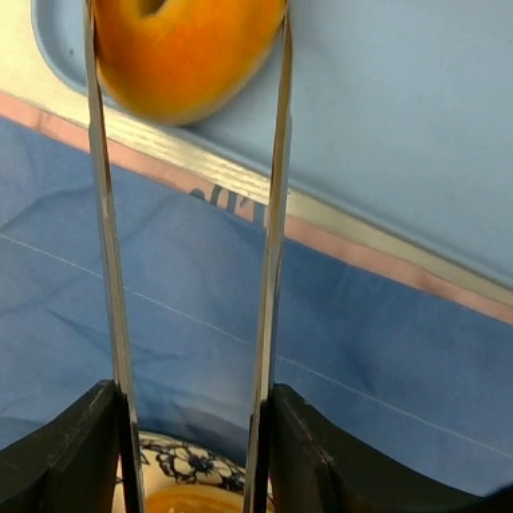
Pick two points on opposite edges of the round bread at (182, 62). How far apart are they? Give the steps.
Real size ≈ 5.7 cm
Edges: (98, 62), (263, 62)
Size in pixels = 263 − 98 = 165 px
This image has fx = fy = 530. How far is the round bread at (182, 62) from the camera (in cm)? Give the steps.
Distance from the camera = focal length × real size / size in pixels = 530 × 5.7 / 165 = 18.3 cm
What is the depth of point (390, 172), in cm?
20.5
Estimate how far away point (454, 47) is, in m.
0.194
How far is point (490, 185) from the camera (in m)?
0.199
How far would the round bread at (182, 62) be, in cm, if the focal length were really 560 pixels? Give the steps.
Distance from the camera = focal length × real size / size in pixels = 560 × 5.7 / 165 = 19.3 cm
